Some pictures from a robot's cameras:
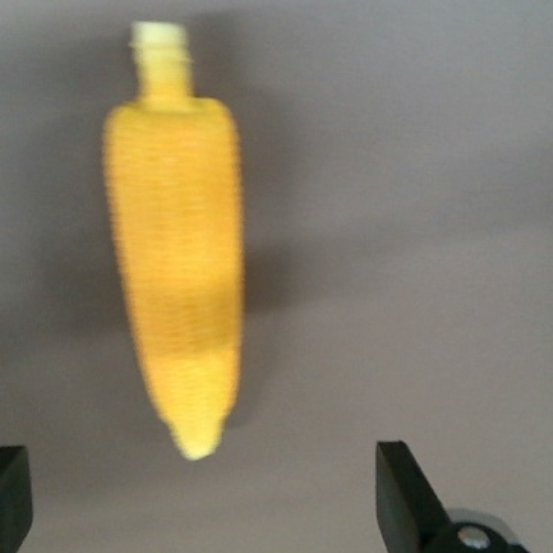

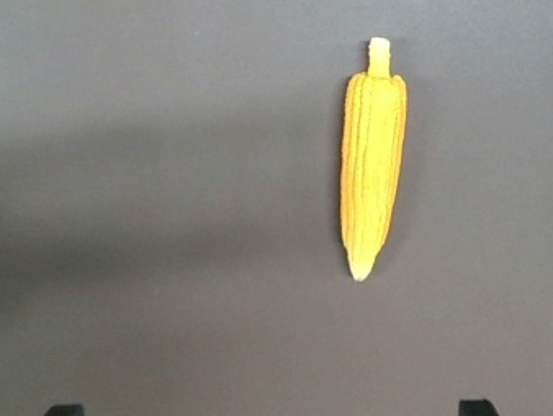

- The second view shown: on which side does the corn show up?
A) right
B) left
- A
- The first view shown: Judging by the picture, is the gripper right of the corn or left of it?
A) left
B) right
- B
